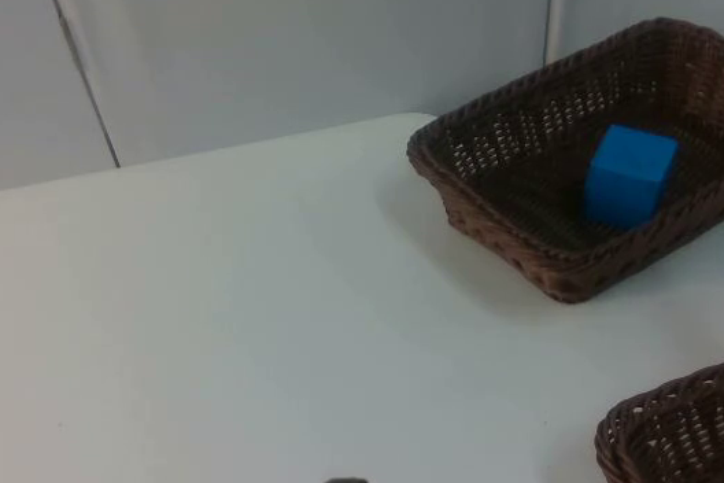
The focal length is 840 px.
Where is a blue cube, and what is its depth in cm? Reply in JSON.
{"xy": [631, 162], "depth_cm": 59.2}
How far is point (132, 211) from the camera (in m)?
0.71
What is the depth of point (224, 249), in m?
0.67
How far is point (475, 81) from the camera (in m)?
0.77
